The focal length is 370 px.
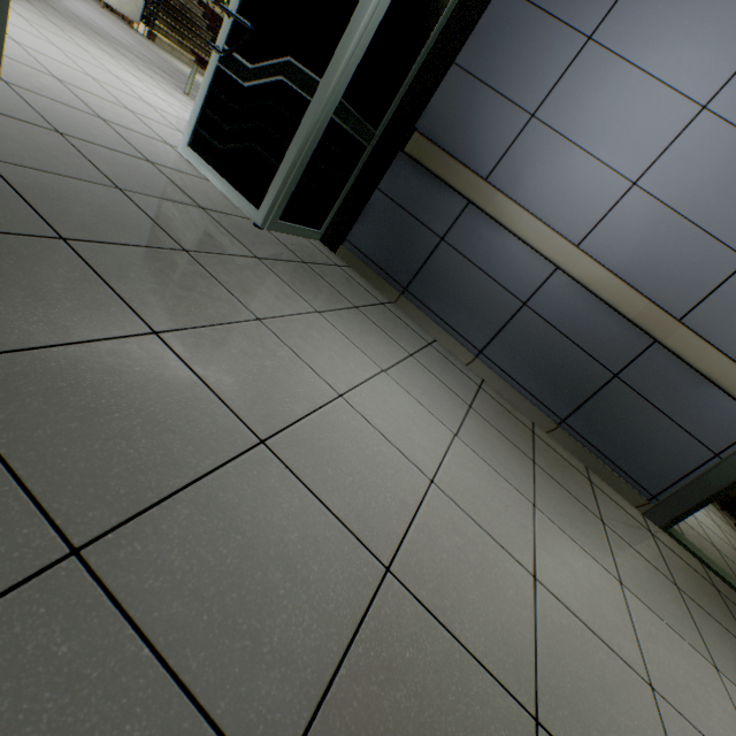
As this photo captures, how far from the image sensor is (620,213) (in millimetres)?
2445

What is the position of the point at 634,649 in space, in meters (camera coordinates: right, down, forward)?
(1.00, 1.06, 1.39)

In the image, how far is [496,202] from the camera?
2.67 meters

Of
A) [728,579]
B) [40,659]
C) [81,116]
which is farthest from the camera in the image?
[728,579]

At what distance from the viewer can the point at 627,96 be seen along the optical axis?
7.58ft

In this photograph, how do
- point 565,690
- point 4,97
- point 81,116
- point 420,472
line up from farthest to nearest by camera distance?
point 81,116 > point 4,97 > point 420,472 > point 565,690

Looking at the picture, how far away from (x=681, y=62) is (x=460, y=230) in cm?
152

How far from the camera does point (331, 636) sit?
785 millimetres

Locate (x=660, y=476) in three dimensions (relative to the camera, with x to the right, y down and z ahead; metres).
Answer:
(2.12, 0.79, 2.66)

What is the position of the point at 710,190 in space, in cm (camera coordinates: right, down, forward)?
(209, -109, 225)

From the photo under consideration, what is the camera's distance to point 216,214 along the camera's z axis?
231 centimetres

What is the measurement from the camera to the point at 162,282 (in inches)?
55.6

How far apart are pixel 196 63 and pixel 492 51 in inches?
180

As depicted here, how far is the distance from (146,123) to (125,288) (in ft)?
8.40

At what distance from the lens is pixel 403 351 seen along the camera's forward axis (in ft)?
7.86

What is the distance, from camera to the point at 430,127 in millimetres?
2791

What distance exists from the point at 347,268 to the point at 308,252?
1.41ft

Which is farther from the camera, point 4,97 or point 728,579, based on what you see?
point 728,579

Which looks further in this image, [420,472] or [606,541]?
[606,541]

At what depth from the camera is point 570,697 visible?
1036mm

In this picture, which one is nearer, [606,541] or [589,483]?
[606,541]

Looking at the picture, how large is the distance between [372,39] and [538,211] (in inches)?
60.3

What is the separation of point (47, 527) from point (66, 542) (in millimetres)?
42
